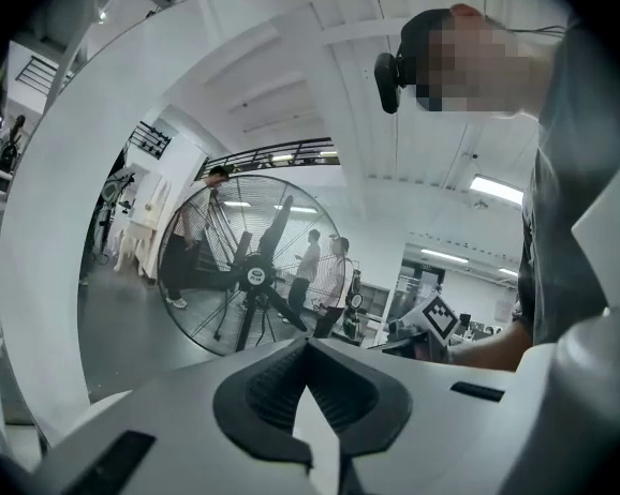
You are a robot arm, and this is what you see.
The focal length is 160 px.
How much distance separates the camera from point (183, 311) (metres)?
around 0.50 meters
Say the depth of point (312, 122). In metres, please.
around 3.97 meters
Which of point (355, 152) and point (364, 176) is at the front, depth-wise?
point (355, 152)
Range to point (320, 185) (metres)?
around 2.72 meters
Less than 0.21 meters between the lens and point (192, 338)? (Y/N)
N
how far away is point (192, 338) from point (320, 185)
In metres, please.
around 2.72 meters
